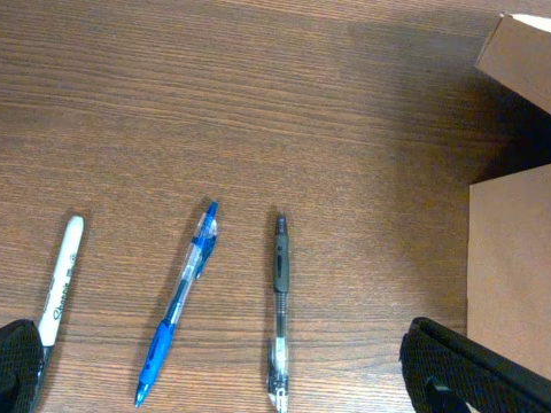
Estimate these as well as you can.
1. How far forward is the blue pen, measured from the fingertips along where the gripper points?
0.156 meters
2. What's the forward offset of the white marker from the fingertips along the tool axis?
0.112 meters
3. Side of the blue pen with respect to the end effector: left or right?
Left
4. What side-to-side motion aligns the claw with the white marker?
Left 0.115 meters
